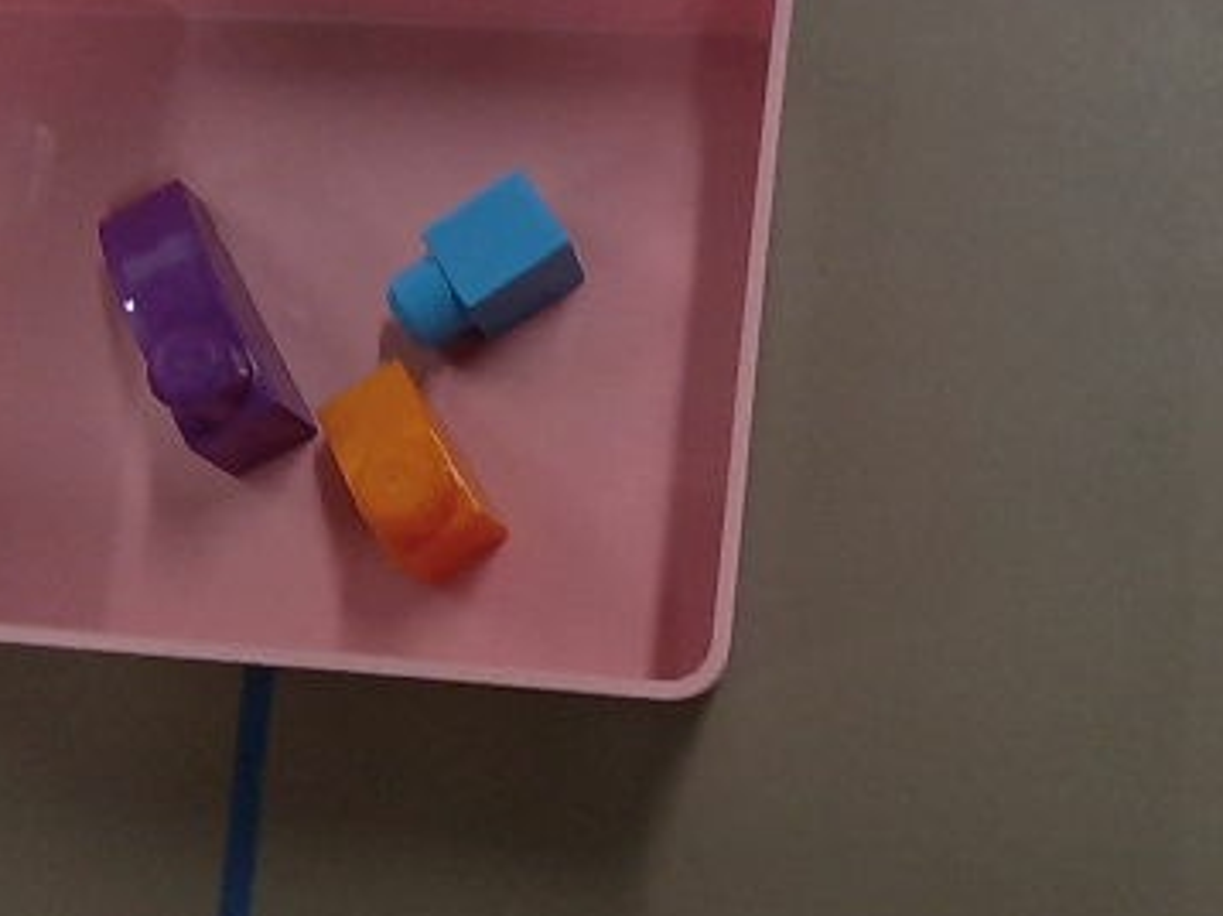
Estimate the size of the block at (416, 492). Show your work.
True size ~ 6.4 cm
Opposite edges: (352, 392), (464, 568)
Size in pixels = sqrt((464 - 352)**2 + (568 - 392)**2) = 209 px
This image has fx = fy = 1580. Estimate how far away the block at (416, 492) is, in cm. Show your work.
Depth = focal length * true size / size in pixels = 1580 * 6.4 / 209 = 48.4 cm
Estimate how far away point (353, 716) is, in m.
0.494
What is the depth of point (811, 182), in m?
0.512
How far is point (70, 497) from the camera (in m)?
0.517
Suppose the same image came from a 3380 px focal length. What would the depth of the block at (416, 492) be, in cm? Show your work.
Depth = focal length * true size / size in pixels = 3380 * 6.4 / 209 = 103.5 cm
